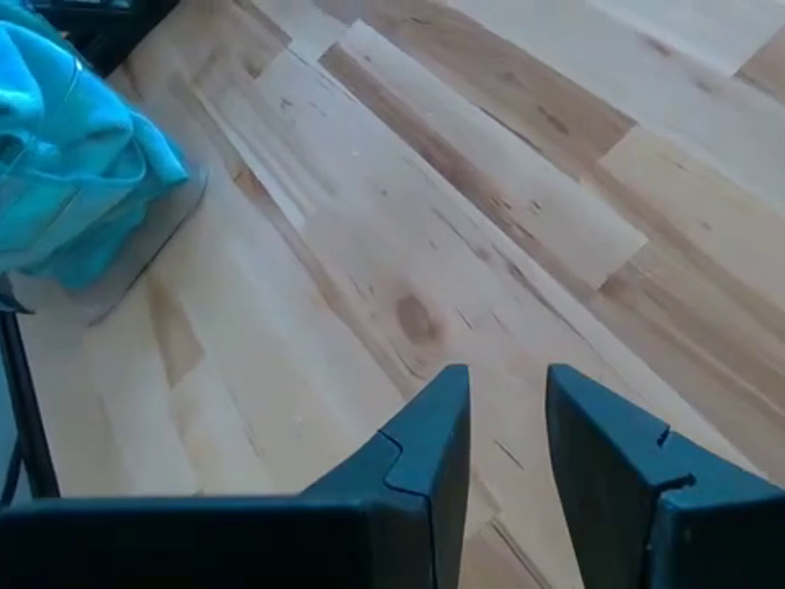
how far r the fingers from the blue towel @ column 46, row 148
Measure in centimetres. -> 32.8
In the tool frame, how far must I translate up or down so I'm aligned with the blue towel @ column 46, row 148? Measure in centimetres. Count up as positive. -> 2.9
